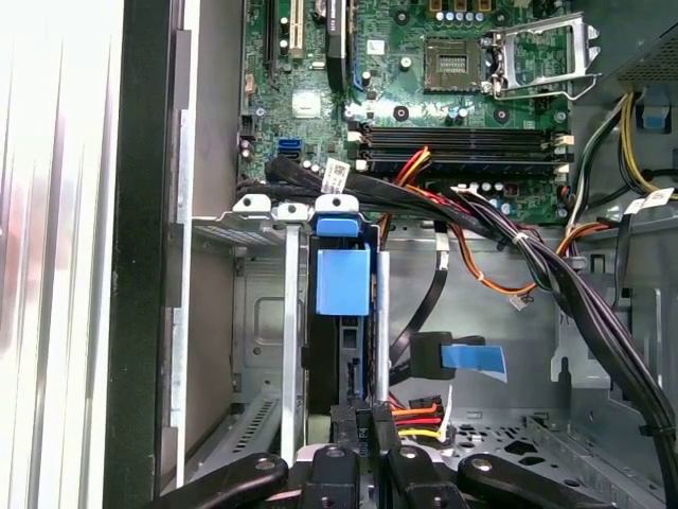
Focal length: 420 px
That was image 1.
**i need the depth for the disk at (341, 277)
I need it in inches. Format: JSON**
{"answer_in": 6.6}

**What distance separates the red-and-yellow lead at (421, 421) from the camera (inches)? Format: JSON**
{"answer_in": 7.0}

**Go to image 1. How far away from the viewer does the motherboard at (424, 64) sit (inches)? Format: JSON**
{"answer_in": 12.3}

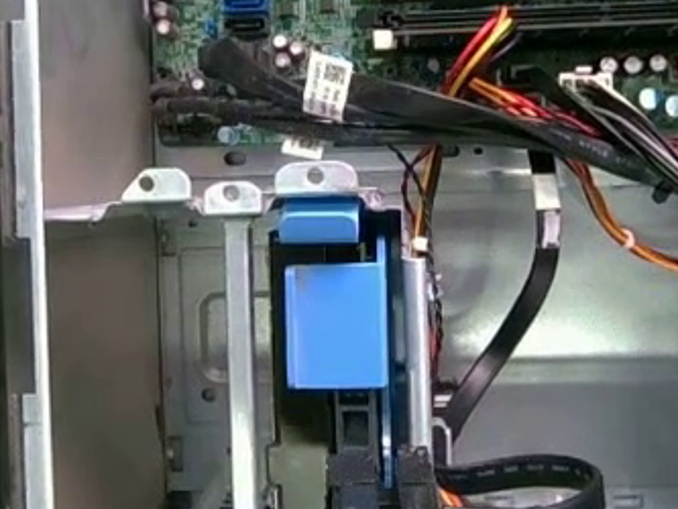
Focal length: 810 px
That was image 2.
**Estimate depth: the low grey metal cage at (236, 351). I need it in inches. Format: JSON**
{"answer_in": 6.9}

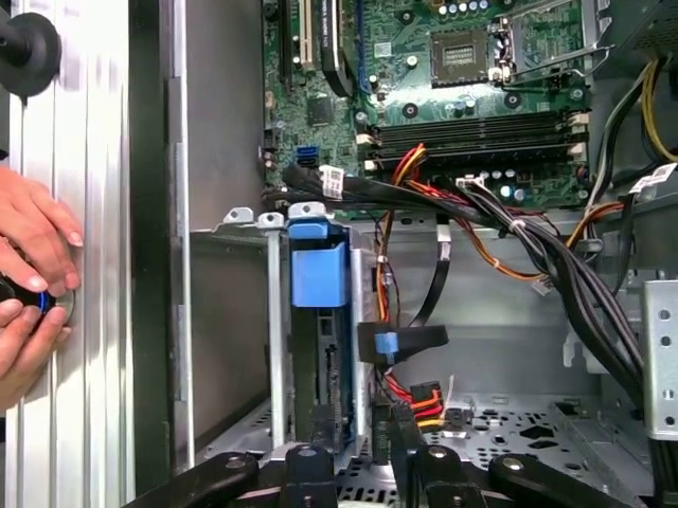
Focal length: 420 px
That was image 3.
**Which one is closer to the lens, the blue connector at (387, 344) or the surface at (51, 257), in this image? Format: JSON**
{"answer": "blue connector at (387, 344)"}

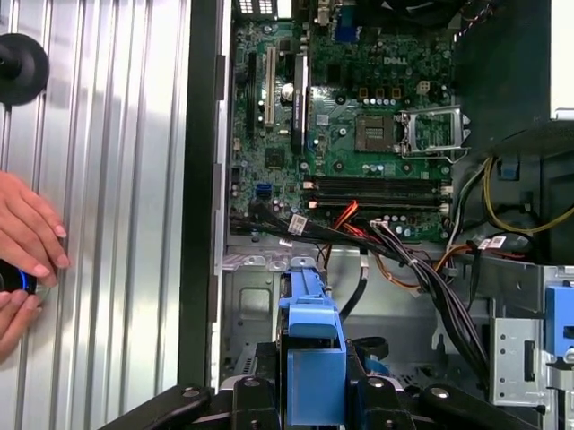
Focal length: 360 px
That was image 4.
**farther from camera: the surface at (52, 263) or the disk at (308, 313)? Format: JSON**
{"answer": "surface at (52, 263)"}

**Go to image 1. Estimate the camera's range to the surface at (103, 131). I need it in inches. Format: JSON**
{"answer_in": 13.1}

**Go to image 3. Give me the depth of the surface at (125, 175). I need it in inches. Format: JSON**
{"answer_in": 15.6}

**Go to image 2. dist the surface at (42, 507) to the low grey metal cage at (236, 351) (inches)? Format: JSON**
{"answer_in": 2.0}

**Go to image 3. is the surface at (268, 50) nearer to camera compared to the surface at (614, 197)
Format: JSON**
{"answer": false}

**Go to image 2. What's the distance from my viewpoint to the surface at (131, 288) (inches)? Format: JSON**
{"answer_in": 11.6}

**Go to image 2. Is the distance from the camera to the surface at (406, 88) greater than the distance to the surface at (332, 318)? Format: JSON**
{"answer": true}

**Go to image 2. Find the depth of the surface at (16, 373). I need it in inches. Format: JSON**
{"answer_in": 6.5}

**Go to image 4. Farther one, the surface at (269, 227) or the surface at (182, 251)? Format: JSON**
{"answer": "surface at (269, 227)"}

